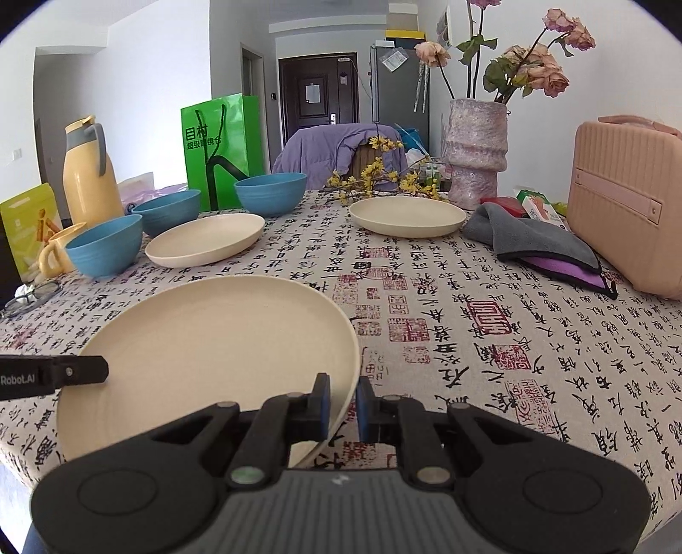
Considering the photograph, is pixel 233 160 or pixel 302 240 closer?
pixel 302 240

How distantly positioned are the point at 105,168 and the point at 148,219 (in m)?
0.241

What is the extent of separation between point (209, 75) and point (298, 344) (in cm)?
310.7

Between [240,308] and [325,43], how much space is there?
5.150m

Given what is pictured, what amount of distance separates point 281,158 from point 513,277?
1.193 metres

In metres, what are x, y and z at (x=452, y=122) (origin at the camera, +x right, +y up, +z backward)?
(0.230, 0.385, -0.547)

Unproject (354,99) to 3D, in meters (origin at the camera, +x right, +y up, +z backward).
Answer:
(0.181, 3.133, -4.030)

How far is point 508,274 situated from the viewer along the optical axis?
1.177 ft

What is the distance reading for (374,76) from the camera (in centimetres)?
247.1

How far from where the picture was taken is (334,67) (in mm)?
3765

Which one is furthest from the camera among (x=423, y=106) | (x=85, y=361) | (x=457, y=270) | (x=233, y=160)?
(x=423, y=106)

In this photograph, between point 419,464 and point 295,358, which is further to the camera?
point 295,358

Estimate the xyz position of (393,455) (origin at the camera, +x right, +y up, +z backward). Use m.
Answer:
(0.030, -0.086, -0.170)

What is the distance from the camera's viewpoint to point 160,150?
249.5 cm

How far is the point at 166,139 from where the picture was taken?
7.998ft

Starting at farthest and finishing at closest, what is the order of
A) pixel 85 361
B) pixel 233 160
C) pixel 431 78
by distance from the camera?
1. pixel 431 78
2. pixel 233 160
3. pixel 85 361

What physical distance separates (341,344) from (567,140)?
0.974 meters

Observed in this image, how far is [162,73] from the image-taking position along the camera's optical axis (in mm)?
2050

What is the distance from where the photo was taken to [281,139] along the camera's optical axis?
4384mm

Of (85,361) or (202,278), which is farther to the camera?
(202,278)

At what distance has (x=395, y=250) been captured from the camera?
425mm

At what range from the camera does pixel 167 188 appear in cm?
73.0

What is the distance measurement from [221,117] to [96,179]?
1.059 feet
